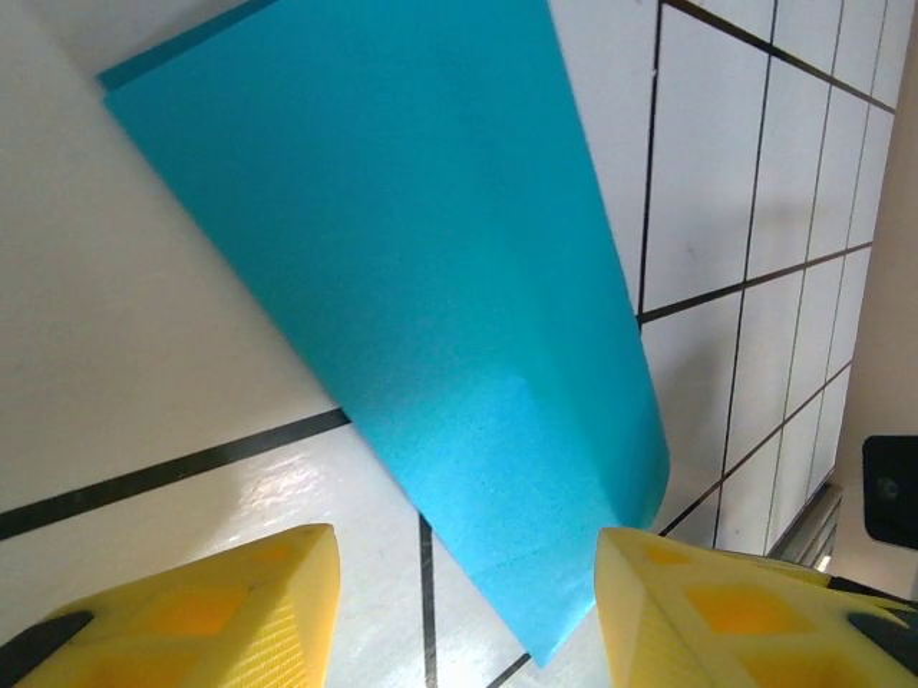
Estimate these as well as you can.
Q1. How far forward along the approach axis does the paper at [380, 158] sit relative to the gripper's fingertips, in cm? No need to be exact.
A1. 4 cm

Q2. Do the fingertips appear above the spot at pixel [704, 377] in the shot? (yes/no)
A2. no

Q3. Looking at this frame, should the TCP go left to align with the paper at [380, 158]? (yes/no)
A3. yes

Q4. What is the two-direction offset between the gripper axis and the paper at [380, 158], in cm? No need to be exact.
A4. left: 2 cm and up: 6 cm

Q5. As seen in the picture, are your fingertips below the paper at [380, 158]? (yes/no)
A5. yes

